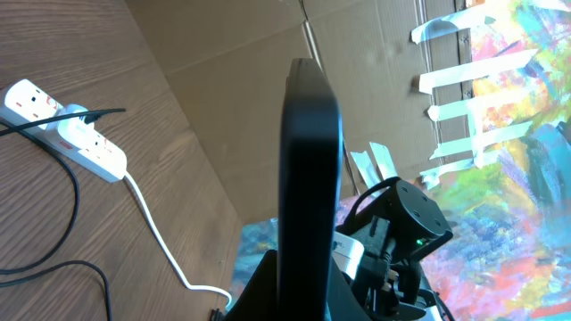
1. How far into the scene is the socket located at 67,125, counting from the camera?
41.2 centimeters
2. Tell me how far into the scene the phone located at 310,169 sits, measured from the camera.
5.0 centimeters
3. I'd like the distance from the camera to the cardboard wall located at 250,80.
86.4 centimeters
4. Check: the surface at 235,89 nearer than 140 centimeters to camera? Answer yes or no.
yes
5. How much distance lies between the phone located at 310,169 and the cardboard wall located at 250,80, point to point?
85.7 centimeters
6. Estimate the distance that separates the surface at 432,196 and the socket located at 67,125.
107.1 centimeters
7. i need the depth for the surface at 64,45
52.3 centimeters
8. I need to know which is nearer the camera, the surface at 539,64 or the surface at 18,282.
the surface at 18,282
